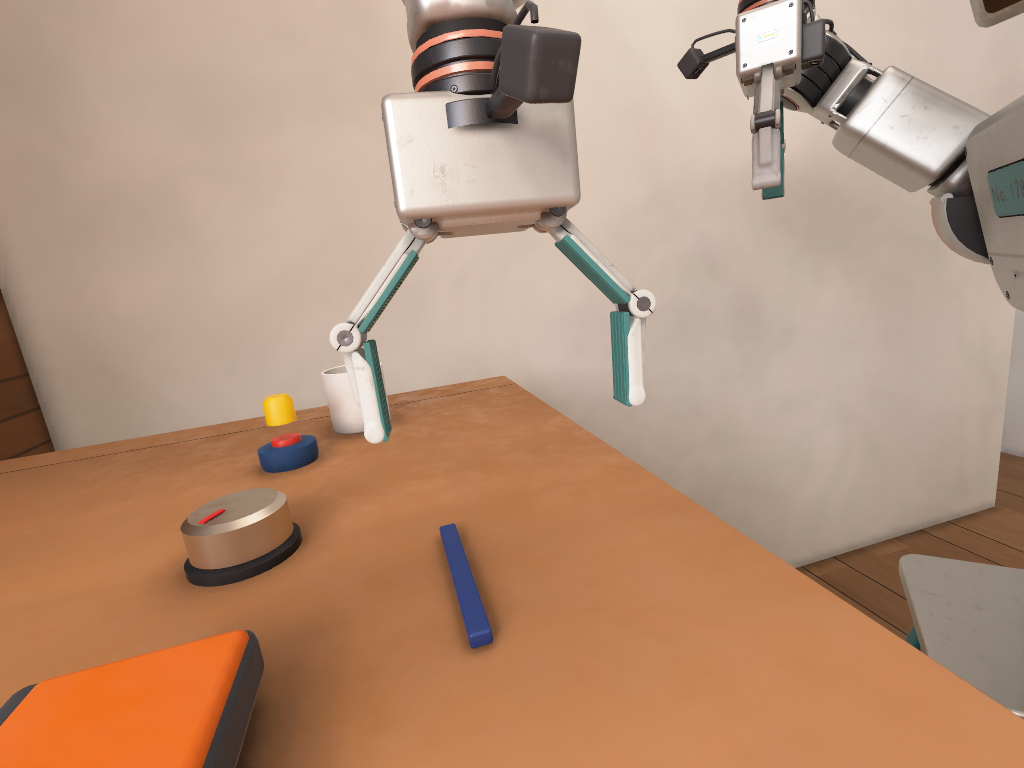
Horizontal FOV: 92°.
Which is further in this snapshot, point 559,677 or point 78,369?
point 78,369

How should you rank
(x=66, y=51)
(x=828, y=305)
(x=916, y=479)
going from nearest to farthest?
1. (x=66, y=51)
2. (x=828, y=305)
3. (x=916, y=479)

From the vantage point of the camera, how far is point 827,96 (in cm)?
76.8

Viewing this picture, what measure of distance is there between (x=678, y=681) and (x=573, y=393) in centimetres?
107.7

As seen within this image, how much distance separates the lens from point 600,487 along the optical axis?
47.4 centimetres

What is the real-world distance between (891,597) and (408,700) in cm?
175.5

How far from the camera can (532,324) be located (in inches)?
49.24

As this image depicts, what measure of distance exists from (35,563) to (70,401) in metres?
0.744

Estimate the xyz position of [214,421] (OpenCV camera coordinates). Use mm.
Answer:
(-662, 83, 1097)

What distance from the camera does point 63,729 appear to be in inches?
8.02

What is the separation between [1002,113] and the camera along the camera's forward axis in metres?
0.538

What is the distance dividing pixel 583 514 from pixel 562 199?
0.271 m

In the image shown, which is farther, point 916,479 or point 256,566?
point 916,479

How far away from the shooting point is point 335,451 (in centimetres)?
67.9

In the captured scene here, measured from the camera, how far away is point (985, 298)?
1652mm

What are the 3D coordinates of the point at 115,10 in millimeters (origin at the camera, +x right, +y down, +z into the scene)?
(-744, -701, 925)

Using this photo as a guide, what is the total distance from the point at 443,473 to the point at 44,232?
1.004 meters

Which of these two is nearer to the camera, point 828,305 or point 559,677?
point 559,677

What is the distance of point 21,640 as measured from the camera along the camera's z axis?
0.345m

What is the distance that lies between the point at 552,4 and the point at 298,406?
1.090 metres

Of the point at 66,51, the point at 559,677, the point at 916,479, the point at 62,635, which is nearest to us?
the point at 559,677

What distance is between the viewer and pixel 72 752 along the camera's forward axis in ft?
0.631

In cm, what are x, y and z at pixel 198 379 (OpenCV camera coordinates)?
(-68.3, -1.0, 107.3)
